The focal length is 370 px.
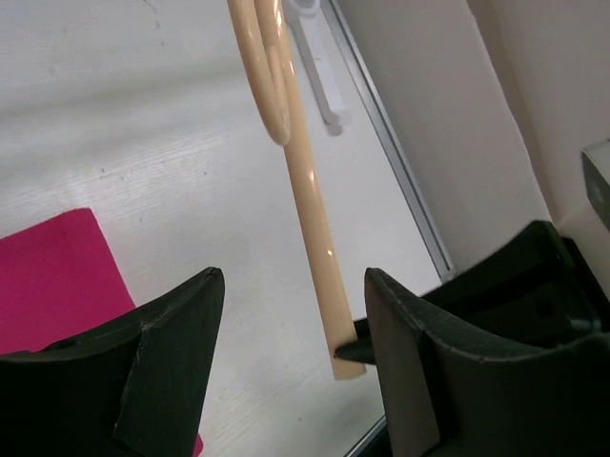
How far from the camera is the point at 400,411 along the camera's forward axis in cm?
9.3

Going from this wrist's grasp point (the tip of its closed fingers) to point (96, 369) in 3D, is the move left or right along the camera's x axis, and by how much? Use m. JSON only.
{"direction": "left", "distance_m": 0.028}

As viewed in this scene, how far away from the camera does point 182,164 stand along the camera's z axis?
1.327ft

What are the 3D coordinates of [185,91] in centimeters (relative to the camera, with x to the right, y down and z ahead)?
(-13.9, -16.1, 42.1)

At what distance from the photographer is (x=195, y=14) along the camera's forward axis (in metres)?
0.445

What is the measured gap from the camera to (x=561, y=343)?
0.165 meters

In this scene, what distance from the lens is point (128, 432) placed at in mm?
72

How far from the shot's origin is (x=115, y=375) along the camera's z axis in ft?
0.214

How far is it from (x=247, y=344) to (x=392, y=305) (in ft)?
1.108

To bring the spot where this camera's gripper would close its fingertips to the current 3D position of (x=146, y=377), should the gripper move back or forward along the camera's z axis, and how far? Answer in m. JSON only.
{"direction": "back", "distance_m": 0.072}

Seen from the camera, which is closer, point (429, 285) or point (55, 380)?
point (55, 380)

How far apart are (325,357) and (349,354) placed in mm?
259

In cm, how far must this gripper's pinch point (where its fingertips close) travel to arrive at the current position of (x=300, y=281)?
31.3

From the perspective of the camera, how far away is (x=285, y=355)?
432 millimetres

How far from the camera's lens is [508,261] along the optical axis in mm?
187

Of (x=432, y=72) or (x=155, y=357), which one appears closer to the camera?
(x=155, y=357)

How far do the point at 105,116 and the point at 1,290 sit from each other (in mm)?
184

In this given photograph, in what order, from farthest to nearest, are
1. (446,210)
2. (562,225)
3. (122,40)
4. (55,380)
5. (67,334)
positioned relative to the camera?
(446,210) → (122,40) → (67,334) → (562,225) → (55,380)

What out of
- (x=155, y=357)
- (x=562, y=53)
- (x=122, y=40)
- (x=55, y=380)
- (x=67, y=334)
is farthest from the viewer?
(x=562, y=53)

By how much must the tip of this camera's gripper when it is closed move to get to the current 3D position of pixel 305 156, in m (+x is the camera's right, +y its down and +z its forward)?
(0.005, -0.057, 0.046)

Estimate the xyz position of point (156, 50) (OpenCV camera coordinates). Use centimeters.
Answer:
(-16.8, -20.4, 41.1)

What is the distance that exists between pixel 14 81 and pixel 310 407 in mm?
448

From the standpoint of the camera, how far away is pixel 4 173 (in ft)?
1.044

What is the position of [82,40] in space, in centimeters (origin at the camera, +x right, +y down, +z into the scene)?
(-22.7, -19.5, 37.1)

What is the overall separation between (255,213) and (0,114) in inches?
9.96

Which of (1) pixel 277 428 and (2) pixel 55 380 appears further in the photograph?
(1) pixel 277 428

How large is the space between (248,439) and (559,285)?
1.140ft
